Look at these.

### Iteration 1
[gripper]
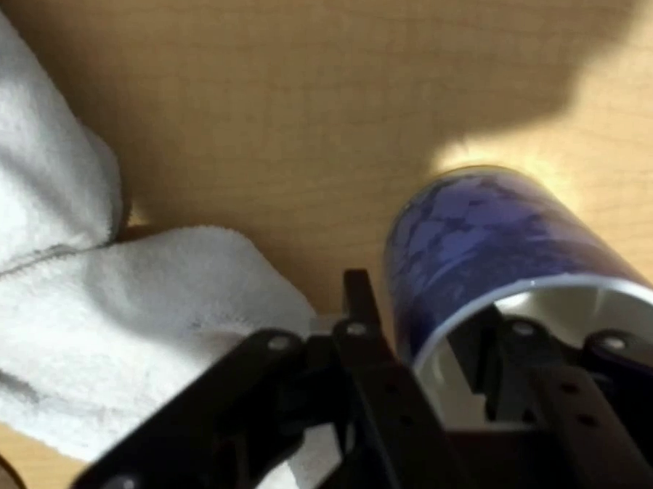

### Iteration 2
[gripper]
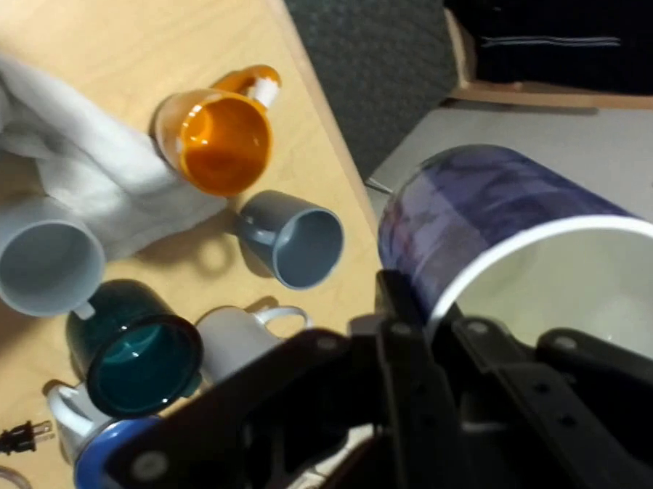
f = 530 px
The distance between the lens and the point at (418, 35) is 1096 mm.
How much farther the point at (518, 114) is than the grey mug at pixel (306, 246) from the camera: 749 mm.
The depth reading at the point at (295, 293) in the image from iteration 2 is 695 mm.
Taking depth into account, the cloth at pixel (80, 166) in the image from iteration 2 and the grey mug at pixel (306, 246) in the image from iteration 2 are 253 mm apart.
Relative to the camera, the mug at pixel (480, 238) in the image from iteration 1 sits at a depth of 159 mm.
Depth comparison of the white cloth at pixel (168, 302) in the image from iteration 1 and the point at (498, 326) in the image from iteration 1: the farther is the white cloth at pixel (168, 302) in the image from iteration 1.
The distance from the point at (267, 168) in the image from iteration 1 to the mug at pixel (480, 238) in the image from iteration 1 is 95 mm.
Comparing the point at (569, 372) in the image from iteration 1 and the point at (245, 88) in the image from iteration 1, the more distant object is the point at (245, 88) in the image from iteration 1.
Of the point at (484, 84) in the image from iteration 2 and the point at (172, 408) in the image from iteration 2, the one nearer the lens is the point at (172, 408) in the image from iteration 2.
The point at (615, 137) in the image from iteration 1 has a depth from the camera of 211 mm.
